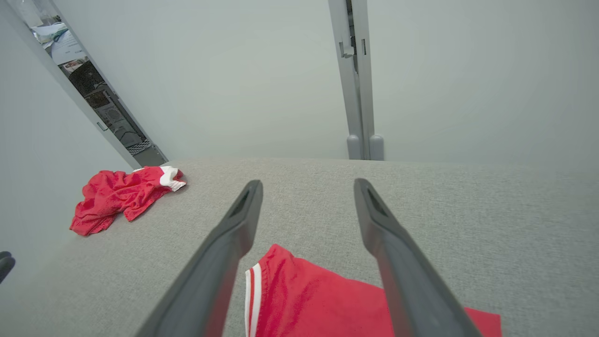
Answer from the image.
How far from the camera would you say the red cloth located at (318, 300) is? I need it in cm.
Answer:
21.4 cm.
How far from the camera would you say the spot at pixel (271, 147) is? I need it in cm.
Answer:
86.8 cm.
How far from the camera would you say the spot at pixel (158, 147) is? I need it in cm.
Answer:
113.4 cm.
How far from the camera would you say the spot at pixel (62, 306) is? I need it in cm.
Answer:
33.0 cm.
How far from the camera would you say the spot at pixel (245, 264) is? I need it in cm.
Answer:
29.1 cm.
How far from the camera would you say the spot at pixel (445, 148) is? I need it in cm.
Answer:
62.5 cm.
